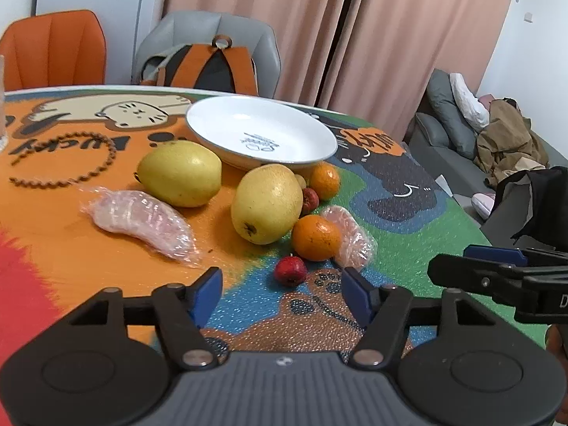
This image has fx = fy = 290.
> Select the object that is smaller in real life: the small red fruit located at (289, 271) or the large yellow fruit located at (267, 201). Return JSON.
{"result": "small red fruit"}
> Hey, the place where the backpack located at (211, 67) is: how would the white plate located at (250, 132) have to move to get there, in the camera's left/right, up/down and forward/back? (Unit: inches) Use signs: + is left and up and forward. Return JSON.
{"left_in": 6.3, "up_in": 11.3, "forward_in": 13.3}
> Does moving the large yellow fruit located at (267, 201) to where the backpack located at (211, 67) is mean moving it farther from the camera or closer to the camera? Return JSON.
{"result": "farther"}
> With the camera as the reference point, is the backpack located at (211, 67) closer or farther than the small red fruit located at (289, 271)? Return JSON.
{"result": "farther"}
